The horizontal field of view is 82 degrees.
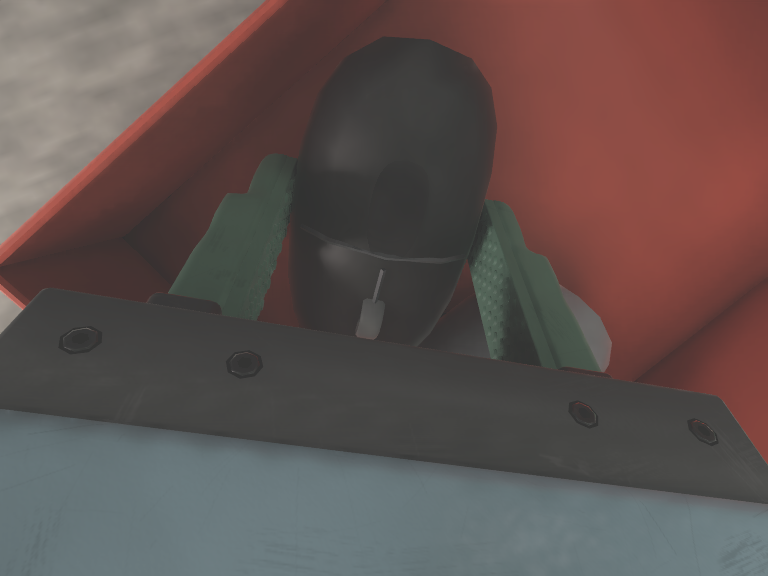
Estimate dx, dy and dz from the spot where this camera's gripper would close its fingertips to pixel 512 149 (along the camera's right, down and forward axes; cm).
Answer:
(5.1, -2.7, 2.7)

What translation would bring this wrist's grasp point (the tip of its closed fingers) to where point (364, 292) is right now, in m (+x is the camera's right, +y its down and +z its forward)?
(-0.007, 0.030, -0.014)

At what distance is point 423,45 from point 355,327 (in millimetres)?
85

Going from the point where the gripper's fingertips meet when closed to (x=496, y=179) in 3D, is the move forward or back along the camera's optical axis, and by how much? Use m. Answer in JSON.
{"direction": "forward", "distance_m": 0.029}

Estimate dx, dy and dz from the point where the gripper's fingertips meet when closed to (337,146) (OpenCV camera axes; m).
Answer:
(-0.013, -0.009, -0.032)

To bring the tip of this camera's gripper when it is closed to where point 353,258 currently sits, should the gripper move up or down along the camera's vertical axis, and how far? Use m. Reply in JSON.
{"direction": "down", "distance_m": 0.020}

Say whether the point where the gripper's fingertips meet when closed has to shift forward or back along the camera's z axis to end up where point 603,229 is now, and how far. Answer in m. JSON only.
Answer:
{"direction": "forward", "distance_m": 0.038}

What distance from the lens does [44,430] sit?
47mm

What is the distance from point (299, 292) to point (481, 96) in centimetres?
8.1

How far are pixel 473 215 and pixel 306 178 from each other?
5.1 centimetres

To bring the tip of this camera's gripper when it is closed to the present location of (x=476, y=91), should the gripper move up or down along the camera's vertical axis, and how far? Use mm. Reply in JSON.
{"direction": "up", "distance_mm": 24}

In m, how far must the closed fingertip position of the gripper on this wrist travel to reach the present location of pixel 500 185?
0.06

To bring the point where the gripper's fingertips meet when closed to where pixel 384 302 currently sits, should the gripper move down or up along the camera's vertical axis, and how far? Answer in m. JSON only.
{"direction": "down", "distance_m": 0.033}

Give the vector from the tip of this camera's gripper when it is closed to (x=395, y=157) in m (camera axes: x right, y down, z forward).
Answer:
(0.002, -0.006, -0.035)

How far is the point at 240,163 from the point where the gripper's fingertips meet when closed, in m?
0.06

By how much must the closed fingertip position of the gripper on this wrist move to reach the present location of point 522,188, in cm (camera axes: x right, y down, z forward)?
(5.6, -1.2, 3.1)

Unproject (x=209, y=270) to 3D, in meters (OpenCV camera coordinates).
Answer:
(-0.036, -0.004, 0.090)

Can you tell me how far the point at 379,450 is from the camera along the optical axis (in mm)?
54

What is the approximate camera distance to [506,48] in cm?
16.8

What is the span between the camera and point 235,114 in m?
0.14
